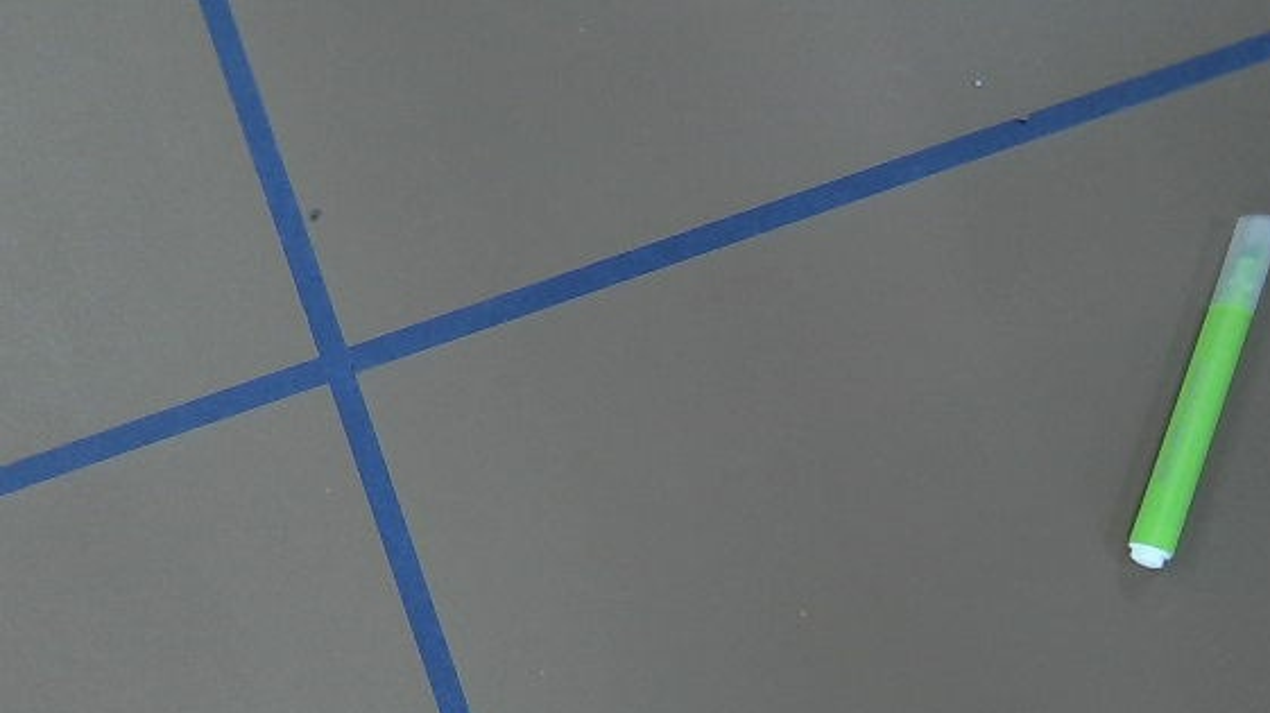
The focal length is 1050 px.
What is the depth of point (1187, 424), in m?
0.376
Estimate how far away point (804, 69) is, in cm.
39.1
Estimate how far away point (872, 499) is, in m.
0.385
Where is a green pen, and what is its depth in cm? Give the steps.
Location: (1155, 537)
Opposite edges: (1144, 567), (1261, 217)
Size in the image = √((1261 − 1144)² + (567 − 217)²) = 369 px
Real size ≈ 13.5 cm
Depth = focal length × real size ÷ size in the image = 1050 × 13.5 ÷ 369 = 38.4 cm
